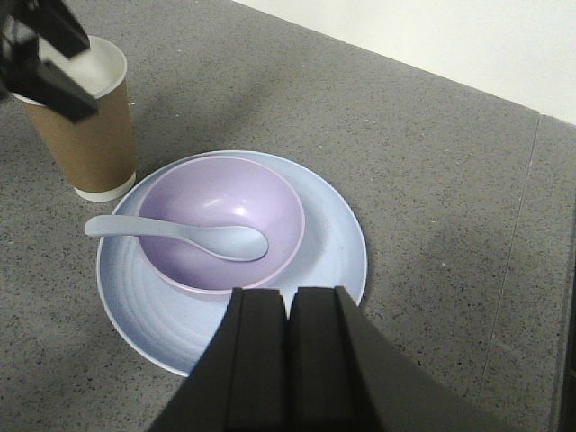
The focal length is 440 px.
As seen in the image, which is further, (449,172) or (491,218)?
(449,172)

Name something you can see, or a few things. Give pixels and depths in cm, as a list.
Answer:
- pale blue plate (333, 244): 40.9 cm
- grey speckled tabletop (432, 180): 49.1 cm
- spoon (181, 236): 35.5 cm

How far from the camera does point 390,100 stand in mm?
573

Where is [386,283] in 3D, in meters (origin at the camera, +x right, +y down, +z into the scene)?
(0.088, 0.074, 0.404)

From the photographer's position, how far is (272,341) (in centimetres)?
9.1

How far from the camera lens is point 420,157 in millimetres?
513

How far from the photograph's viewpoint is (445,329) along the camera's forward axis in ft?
1.256

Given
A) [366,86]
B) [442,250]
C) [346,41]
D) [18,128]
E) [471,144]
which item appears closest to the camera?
[442,250]

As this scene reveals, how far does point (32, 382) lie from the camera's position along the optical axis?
0.326m

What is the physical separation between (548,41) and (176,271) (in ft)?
1.612

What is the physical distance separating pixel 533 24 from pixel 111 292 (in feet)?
1.748

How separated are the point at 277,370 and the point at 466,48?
590 millimetres

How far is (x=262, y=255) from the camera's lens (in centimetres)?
39.7

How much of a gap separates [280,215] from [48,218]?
213 millimetres

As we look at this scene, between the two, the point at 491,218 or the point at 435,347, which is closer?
the point at 435,347

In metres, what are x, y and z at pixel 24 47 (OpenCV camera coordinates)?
(-0.156, -0.091, 0.267)

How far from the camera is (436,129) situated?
54.6 centimetres

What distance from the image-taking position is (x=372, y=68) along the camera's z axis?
0.613 m
